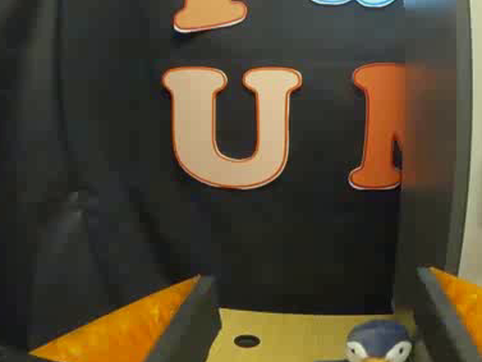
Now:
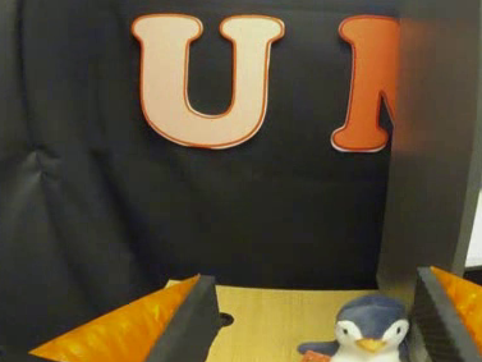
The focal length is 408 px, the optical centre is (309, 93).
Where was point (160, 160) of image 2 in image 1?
[193, 200]
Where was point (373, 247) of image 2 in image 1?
[388, 276]
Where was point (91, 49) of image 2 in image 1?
[125, 97]
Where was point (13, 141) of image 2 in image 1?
[56, 183]
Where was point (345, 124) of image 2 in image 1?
[361, 165]
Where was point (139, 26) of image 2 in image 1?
[169, 78]
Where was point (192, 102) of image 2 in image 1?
[220, 148]
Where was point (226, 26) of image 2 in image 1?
[248, 77]
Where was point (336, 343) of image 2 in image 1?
[346, 361]
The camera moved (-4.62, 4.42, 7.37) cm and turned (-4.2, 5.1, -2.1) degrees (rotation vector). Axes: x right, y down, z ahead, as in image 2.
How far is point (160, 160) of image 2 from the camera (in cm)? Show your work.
Same point in image 1: (193, 200)
Lens distortion: too large to triangulate
Depth ≈ 90.6 cm
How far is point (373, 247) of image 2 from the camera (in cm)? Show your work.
Same point in image 1: (388, 276)
Lens distortion: too large to triangulate
Depth ≈ 93.0 cm
